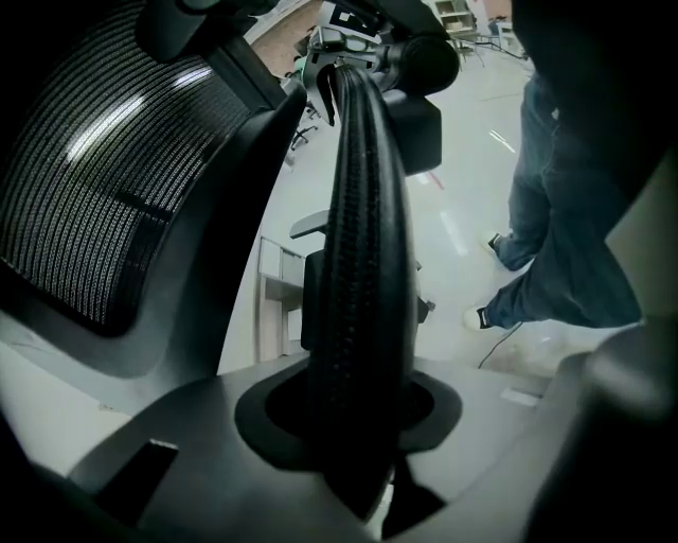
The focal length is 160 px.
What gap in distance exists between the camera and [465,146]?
988 millimetres

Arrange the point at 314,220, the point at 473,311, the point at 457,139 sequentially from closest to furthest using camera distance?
the point at 314,220 < the point at 473,311 < the point at 457,139

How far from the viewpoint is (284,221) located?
2019mm

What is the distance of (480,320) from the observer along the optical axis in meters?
0.69

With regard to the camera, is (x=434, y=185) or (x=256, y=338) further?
(x=434, y=185)

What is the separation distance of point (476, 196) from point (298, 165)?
2.58m

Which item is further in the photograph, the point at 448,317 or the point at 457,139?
the point at 457,139

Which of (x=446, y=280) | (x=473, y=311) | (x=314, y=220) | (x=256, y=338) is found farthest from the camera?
(x=446, y=280)

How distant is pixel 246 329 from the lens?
61.0 cm

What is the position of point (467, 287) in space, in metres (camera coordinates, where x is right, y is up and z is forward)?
(0.757, -0.100, 0.806)

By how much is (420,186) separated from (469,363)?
51.13 inches

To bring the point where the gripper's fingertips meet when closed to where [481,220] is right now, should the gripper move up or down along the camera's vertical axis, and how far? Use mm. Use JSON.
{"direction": "up", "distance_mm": 394}

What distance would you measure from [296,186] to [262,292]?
6.660 ft

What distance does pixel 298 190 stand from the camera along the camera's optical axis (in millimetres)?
2106

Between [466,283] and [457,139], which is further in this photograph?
[457,139]

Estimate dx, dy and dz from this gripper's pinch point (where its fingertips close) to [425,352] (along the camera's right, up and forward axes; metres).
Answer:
(0.493, -0.428, 0.712)

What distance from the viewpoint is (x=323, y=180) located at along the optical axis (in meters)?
1.85

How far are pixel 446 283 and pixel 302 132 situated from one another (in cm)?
368.2

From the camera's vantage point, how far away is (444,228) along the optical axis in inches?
38.29

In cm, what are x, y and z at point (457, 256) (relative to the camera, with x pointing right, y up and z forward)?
(74.2, 9.5, 88.7)

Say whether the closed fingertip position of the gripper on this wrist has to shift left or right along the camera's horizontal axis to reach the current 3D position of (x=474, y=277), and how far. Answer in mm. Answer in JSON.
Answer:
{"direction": "right", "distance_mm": 793}

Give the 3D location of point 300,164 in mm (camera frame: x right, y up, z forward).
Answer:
(-668, 1775, 2351)

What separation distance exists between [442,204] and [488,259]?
1.682 ft

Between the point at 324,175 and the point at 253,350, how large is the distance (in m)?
2.04

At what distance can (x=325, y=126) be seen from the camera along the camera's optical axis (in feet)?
7.89

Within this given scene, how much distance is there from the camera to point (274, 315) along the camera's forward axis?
107.3 cm

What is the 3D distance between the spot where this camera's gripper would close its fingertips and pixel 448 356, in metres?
0.98
